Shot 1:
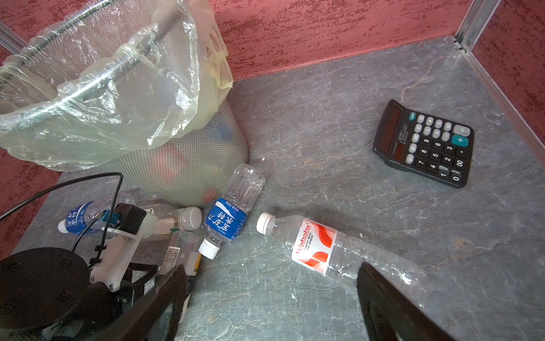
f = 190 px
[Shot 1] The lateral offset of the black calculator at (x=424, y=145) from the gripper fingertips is 0.269 meters right.
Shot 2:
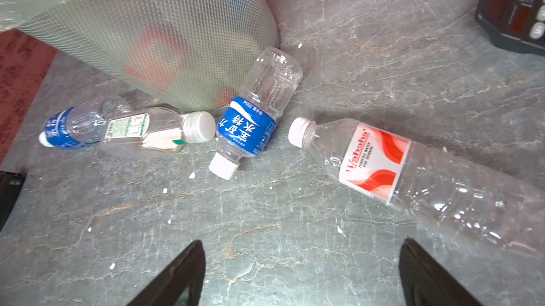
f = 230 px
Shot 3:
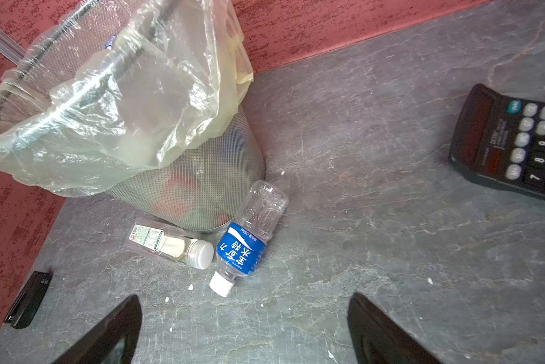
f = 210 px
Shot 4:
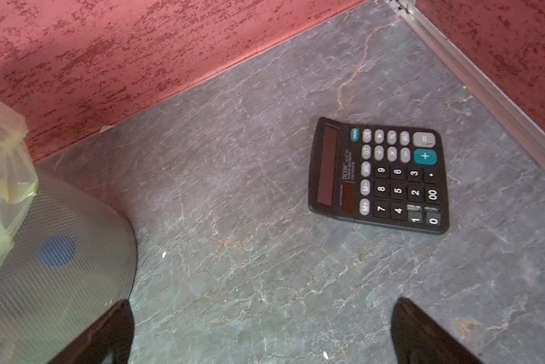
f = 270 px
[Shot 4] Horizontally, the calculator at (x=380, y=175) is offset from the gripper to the right.
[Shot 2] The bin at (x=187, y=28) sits 0.219 meters from the gripper's fingertips.
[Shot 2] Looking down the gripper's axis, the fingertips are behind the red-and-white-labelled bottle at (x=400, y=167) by 0.097 meters.
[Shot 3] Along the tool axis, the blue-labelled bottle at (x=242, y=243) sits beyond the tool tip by 0.162 meters.
